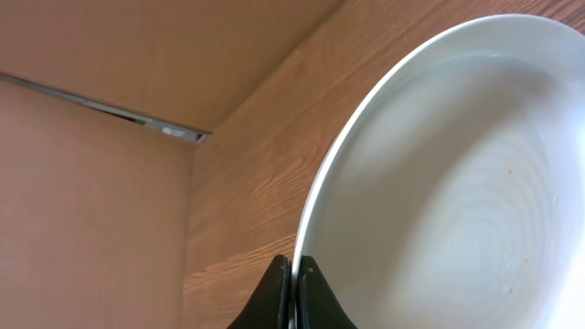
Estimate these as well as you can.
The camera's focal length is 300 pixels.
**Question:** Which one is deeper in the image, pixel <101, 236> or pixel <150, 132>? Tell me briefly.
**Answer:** Seen from the camera, of pixel <150, 132> and pixel <101, 236> the further one is pixel <150, 132>.

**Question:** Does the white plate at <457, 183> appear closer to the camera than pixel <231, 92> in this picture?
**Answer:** yes

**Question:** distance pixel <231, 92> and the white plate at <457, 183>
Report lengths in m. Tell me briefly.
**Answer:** Straight-line distance, pixel <231, 92> to the white plate at <457, 183>: 0.697m.

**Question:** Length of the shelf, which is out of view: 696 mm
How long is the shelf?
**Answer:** The shelf is 696 mm long.

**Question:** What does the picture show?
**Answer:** A close-up of a glossy white dish above a brown surface, with dark gripper tips at its near edge.

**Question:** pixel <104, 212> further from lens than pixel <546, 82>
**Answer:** yes

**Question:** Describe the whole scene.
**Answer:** A glossy white dish fills much of the right side, with dark gripper tips at its rim near the bottom. Behind it is a brown surface with a wood-like look. On the left are plain brownish panels with a thin metallic strip between them.

